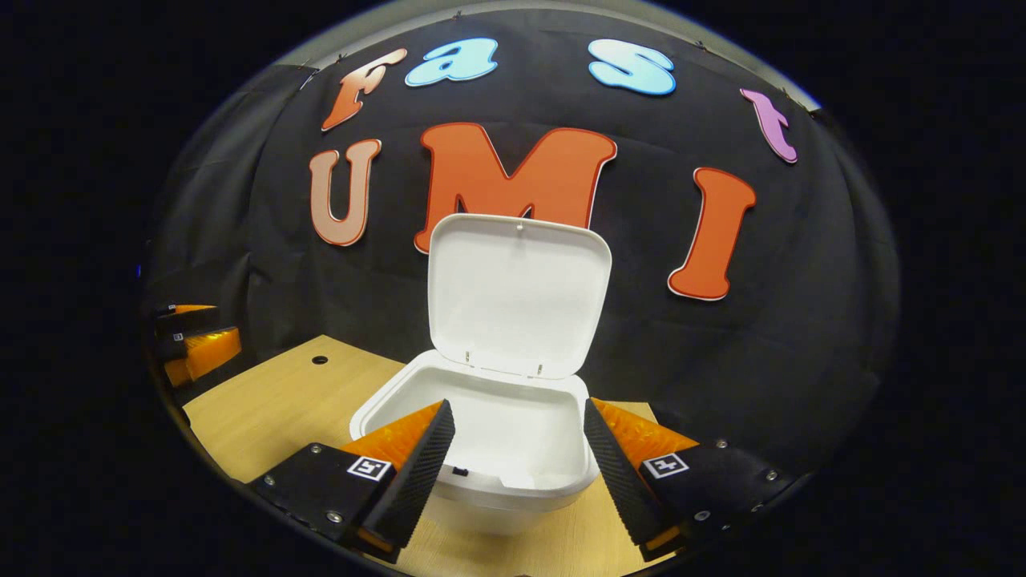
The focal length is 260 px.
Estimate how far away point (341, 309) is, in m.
0.65
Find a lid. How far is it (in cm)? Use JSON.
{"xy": [518, 269], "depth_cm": 26.1}
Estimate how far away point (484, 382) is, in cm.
30.1
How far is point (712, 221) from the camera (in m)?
0.35
